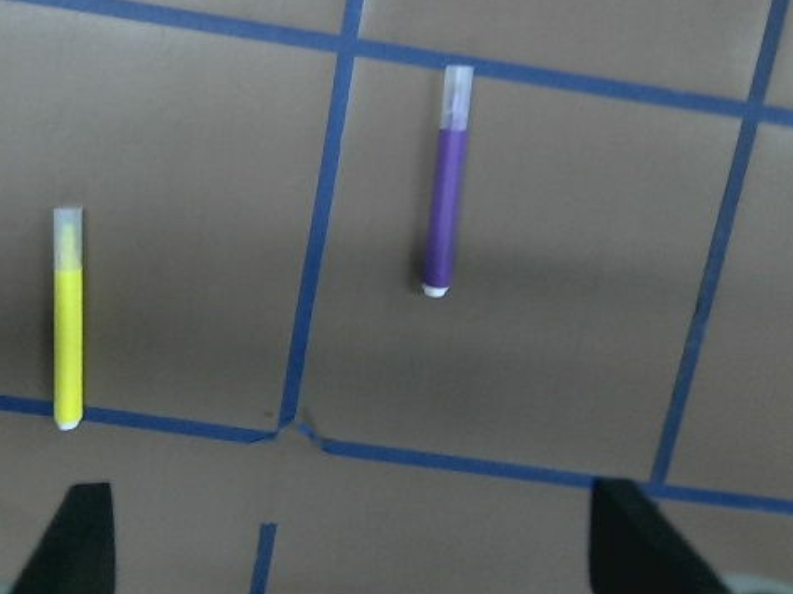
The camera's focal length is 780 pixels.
Alignment to the purple pen located at (457, 74), two components please: lateral and vertical. (in centimeters)
=> The planar move that aligns the end effector with the purple pen located at (457, 74) is 7.8cm right and 10.3cm up.
Need depth of the purple pen located at (457, 74) from the camera. (in centimeters)
=> The purple pen located at (457, 74) has a depth from the camera of 43.6cm.
